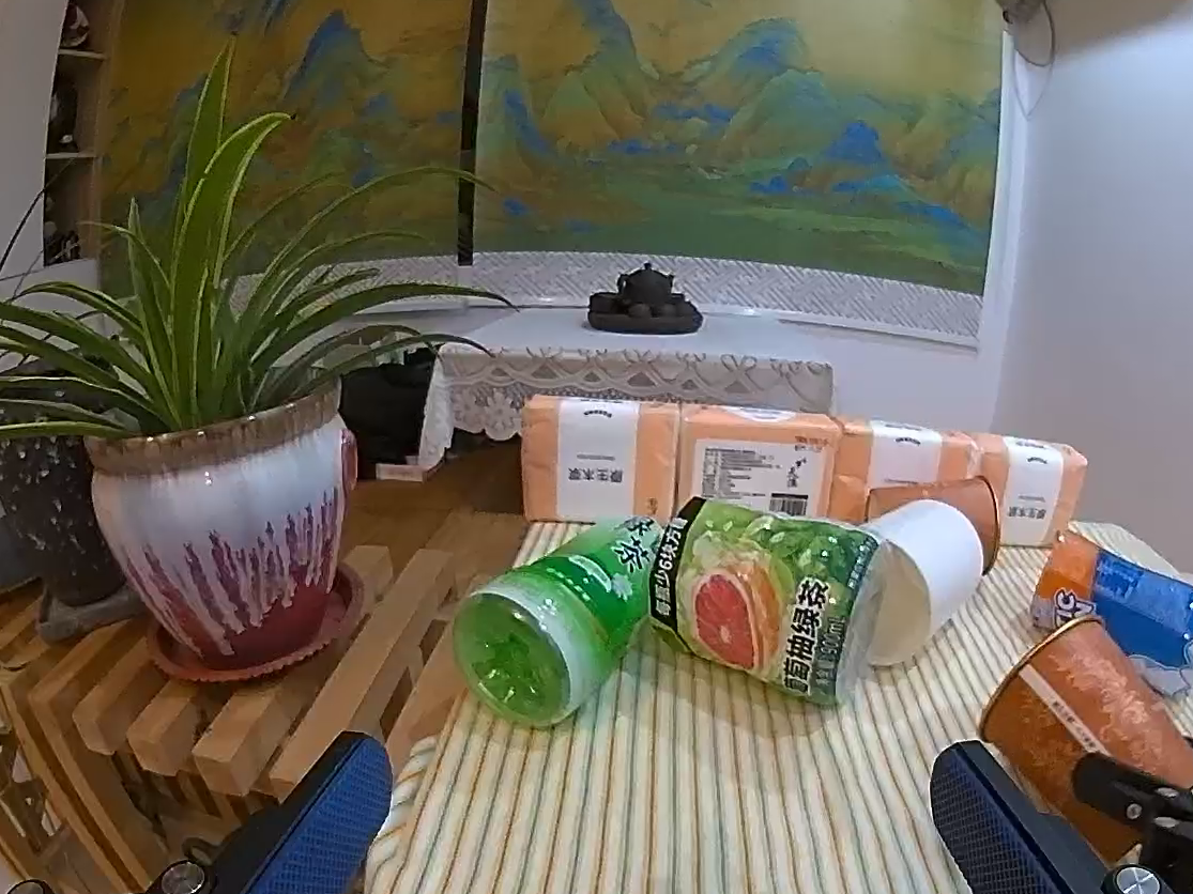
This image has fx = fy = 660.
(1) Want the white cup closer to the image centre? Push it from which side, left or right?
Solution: Right
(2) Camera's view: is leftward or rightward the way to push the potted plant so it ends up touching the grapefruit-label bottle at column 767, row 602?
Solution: Rightward
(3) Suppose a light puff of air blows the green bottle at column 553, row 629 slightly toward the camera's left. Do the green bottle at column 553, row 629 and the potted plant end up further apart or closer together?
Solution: Closer together
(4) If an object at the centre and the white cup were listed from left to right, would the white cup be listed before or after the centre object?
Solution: After
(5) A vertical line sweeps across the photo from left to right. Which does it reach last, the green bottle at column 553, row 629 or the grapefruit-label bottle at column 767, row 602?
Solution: The grapefruit-label bottle
